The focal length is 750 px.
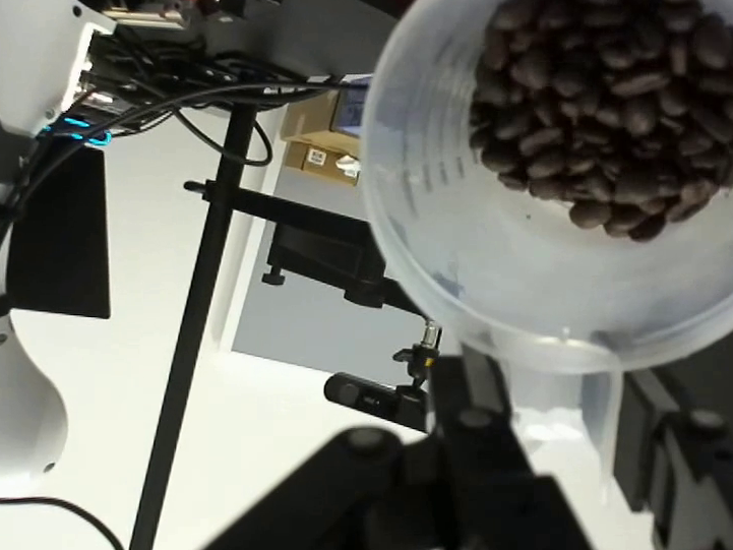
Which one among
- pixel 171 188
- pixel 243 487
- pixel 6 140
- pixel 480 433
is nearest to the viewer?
pixel 480 433

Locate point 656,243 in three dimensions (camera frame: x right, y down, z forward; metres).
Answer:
(0.074, -0.008, 0.188)

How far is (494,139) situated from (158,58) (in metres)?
0.613

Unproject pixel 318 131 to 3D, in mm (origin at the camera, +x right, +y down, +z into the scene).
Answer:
(-71, -215, 1131)

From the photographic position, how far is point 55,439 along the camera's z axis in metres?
0.570

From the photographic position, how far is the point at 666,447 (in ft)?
0.388

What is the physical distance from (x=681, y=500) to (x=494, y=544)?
0.117ft

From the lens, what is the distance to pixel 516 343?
17.0cm

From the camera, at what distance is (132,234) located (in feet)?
5.509

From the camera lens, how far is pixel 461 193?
0.637ft

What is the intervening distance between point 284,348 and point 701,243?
1.719m

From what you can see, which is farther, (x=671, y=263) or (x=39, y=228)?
(x=39, y=228)

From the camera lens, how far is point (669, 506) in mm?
114

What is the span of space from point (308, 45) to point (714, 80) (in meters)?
0.510

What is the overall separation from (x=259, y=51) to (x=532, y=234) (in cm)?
54.5

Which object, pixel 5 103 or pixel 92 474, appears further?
pixel 92 474

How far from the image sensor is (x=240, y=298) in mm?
1782

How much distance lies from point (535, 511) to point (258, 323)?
174.1cm

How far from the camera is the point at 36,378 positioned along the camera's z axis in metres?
0.573

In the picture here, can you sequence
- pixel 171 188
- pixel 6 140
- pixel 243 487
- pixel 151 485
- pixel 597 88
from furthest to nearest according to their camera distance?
1. pixel 243 487
2. pixel 171 188
3. pixel 151 485
4. pixel 6 140
5. pixel 597 88

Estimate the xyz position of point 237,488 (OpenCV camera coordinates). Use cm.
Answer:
(-33.2, 55.3, 193.1)

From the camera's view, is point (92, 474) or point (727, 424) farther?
point (92, 474)

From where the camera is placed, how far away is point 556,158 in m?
0.182
